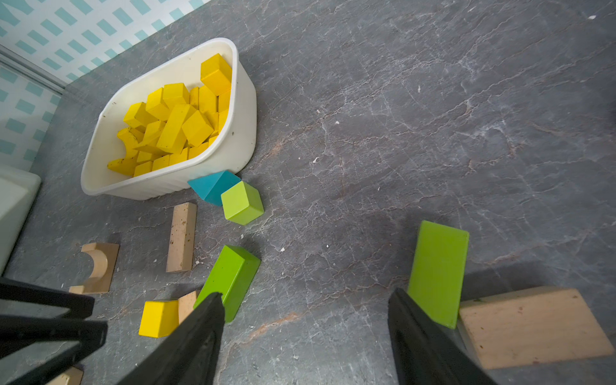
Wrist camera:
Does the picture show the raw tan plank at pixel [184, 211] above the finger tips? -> yes
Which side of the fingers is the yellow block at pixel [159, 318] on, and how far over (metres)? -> left by 0.143 m
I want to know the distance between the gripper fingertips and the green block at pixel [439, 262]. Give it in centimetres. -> 10.5 cm
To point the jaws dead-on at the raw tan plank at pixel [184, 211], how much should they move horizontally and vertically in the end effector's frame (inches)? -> left by 5.8 in, then down by 2.3 in
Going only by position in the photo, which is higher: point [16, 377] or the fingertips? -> the fingertips
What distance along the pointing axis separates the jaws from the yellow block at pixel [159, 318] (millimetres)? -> 72 mm
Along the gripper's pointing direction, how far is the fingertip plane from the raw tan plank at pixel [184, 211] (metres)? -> 0.162 m
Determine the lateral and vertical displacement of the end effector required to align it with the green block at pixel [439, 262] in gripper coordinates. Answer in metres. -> right by 0.092 m, then down by 0.020 m
